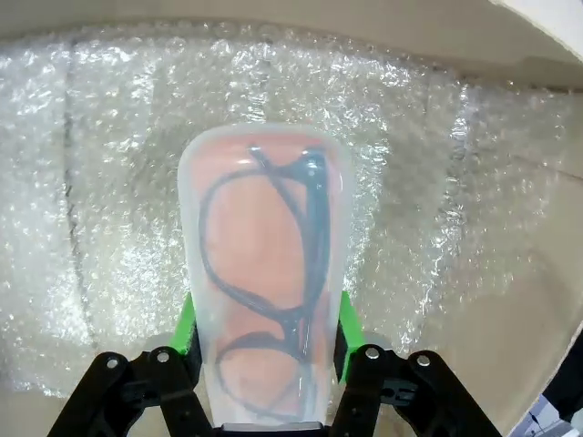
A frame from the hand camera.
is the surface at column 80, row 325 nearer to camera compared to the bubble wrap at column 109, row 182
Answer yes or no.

No

